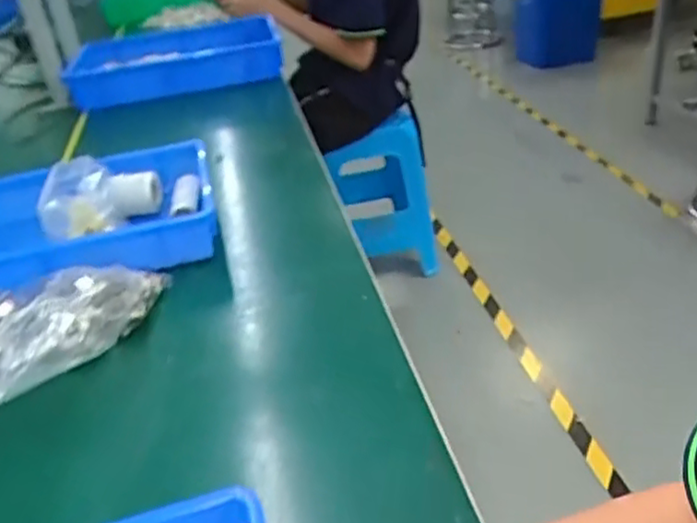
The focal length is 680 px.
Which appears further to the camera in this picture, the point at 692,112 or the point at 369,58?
the point at 692,112

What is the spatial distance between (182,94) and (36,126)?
1.085 ft

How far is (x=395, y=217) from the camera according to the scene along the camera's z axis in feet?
6.735

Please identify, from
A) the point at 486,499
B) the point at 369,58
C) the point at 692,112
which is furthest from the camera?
the point at 692,112

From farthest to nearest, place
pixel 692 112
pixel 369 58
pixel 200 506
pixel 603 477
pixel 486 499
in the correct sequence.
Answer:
1. pixel 692 112
2. pixel 486 499
3. pixel 369 58
4. pixel 603 477
5. pixel 200 506

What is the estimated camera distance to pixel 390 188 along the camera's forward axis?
6.872ft

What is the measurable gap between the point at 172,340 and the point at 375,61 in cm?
115.8

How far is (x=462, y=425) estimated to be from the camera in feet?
5.826

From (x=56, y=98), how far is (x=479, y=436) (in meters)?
1.294

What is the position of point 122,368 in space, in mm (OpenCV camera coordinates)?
(-217, 103, 654)

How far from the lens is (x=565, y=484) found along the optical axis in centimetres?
181.9

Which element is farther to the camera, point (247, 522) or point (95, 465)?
point (95, 465)

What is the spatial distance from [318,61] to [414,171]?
1.505 ft

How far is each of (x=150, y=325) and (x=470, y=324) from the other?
1263mm

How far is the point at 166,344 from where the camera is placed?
0.702m

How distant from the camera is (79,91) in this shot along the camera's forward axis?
1355 mm

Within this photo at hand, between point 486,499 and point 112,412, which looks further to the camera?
point 486,499

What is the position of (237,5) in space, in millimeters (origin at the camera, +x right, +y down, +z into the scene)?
(-289, -665, 1770)

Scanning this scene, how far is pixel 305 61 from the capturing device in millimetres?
2152

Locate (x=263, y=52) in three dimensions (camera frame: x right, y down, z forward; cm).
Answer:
(-15.5, -38.1, 123.8)

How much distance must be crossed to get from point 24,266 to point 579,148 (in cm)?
229.2

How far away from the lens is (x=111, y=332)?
637 mm

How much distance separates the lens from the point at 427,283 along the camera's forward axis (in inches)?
75.04
